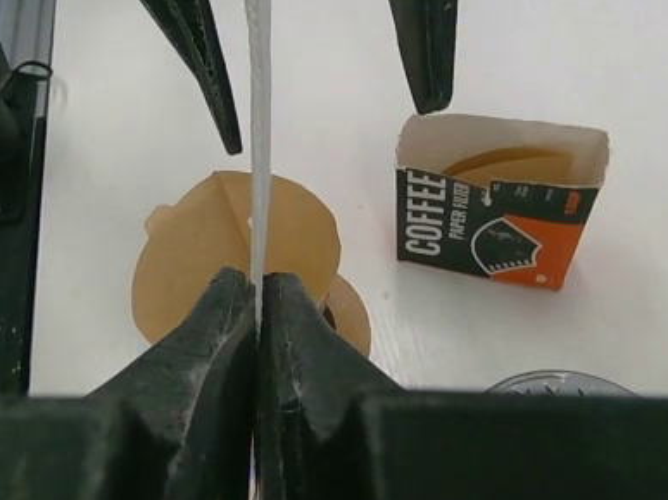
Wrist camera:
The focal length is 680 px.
Quick check: how far is the spot at pixel x=106, y=337 from the spot at pixel x=194, y=125?
[a] 0.072 metres
[b] 0.040 metres
[c] 0.238 metres
[d] 0.131 metres
c
is the spot at pixel x=447, y=311 closer than 0.2 metres to the camera
[a] Yes
[b] No
b
How far from the camera would you say the spot at pixel x=81, y=352 is?
[a] 0.556 metres
[b] 0.059 metres
[c] 0.263 metres
[d] 0.124 metres
a
I'd like the distance from the camera to the spot at pixel x=123, y=28.
[a] 0.763 metres
[b] 2.114 metres
[c] 1.505 metres
[d] 1.072 metres
a
What is the distance between the camera and the spot at pixel x=534, y=156?
[a] 0.499 metres
[b] 0.167 metres
[c] 0.863 metres
[d] 0.289 metres
a
Could you estimate how far the spot at pixel x=194, y=125 is from the camera?
[a] 0.678 metres
[b] 0.398 metres
a
